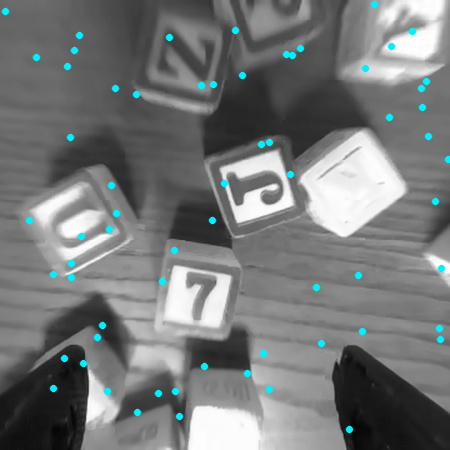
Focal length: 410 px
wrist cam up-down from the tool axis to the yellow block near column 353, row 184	1.9 cm up
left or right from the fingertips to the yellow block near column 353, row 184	Right
